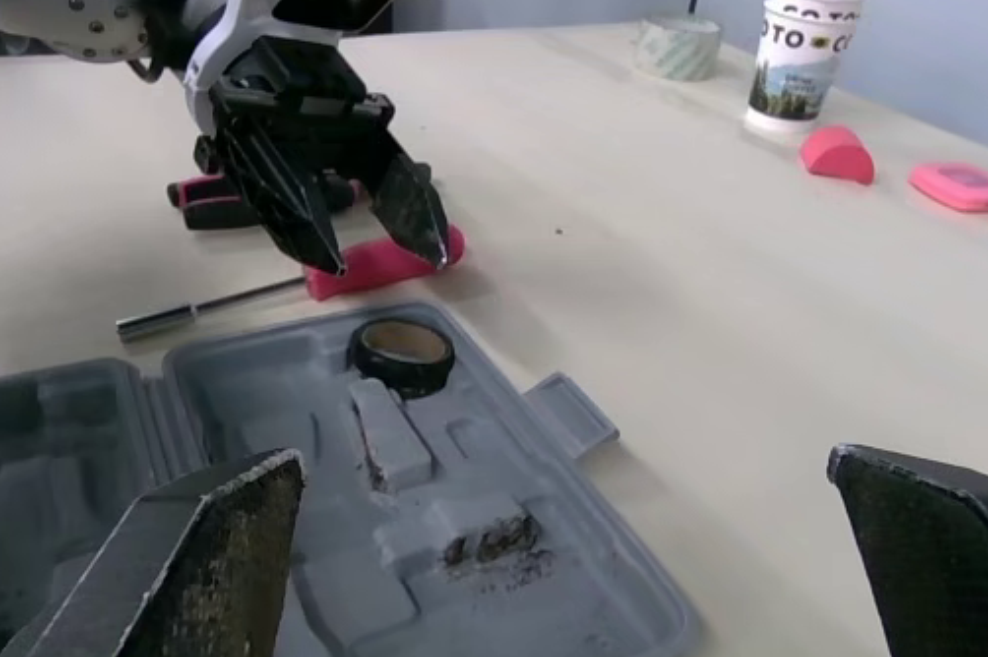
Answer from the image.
If a robot told to pick up whichever of the black tape roll or the paper cup is on the right grabbed the wrong one, which did it grab?
1. the black tape roll 2. the paper cup
1
If the image is covered over from the bottom upward, is the black tape roll hidden before the paper cup?
1. yes 2. no
1
Would the paper cup have to move rightward in the picture to reach its centre?
1. yes 2. no
2
